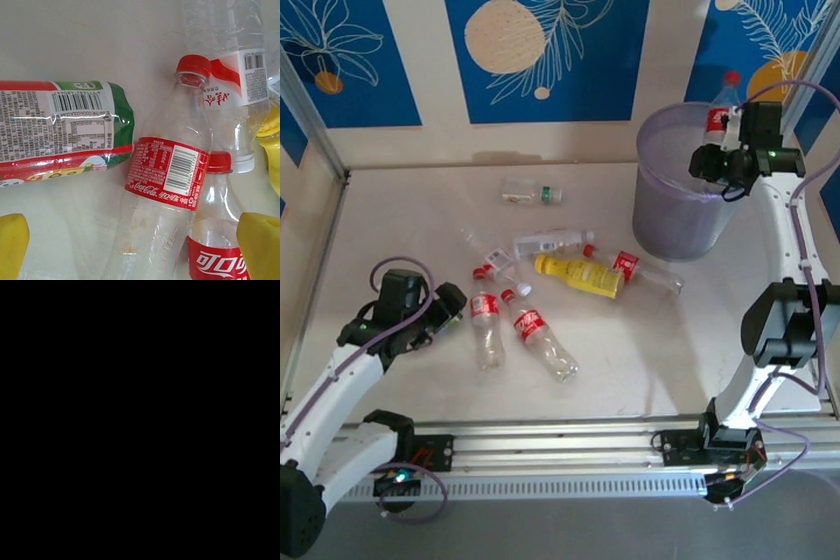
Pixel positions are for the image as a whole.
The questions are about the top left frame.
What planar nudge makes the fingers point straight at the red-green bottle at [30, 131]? left: 5.0 cm / up: 2.7 cm
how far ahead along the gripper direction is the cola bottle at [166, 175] 6.9 cm
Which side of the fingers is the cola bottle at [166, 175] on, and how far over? right: 2.5 cm
